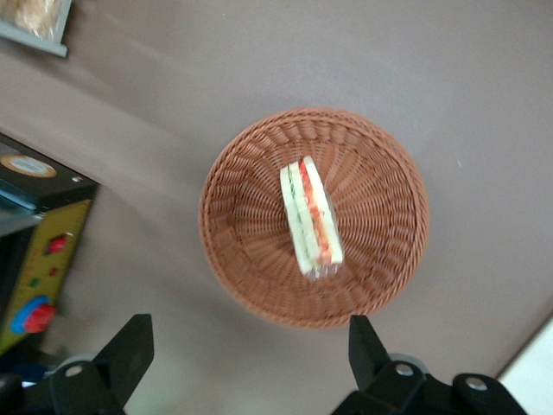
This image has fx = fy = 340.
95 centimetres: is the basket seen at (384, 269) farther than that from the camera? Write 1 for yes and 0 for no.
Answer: 0
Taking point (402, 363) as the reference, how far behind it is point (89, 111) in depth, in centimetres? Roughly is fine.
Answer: Around 37 centimetres
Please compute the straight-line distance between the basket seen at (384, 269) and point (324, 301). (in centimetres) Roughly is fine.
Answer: Around 10 centimetres
